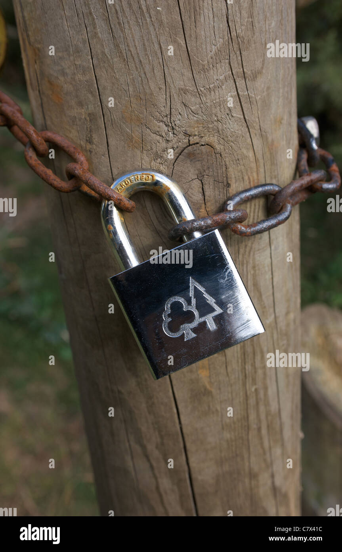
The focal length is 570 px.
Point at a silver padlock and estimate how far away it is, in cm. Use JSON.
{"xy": [176, 286], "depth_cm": 28.4}
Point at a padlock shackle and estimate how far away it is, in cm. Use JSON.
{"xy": [127, 191], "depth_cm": 28.2}
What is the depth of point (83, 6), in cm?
26.3
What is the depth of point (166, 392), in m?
0.328
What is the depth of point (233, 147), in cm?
28.8
